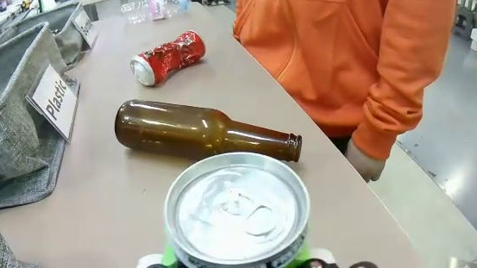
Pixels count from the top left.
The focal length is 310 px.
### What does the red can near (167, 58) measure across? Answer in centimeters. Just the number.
4.7

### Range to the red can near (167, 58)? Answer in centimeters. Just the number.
46.2

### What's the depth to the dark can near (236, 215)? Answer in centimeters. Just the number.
10.4

